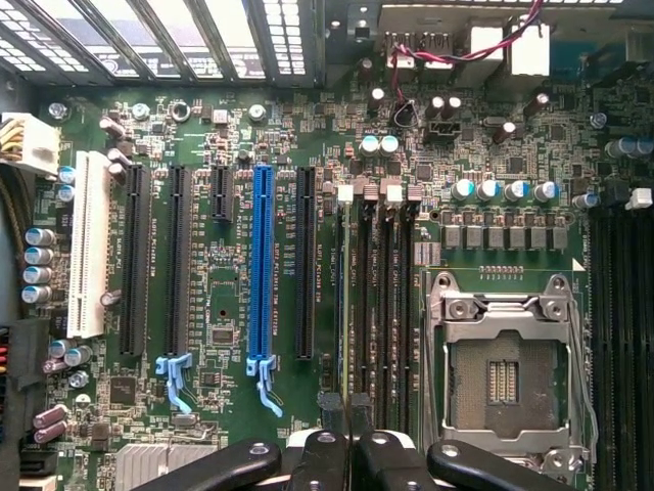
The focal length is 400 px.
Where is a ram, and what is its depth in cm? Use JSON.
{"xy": [341, 308], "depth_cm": 19.4}
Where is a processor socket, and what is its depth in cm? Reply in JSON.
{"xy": [504, 380], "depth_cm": 19.2}
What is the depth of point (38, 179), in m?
0.199
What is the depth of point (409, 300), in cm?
19.4
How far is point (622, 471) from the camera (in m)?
0.189
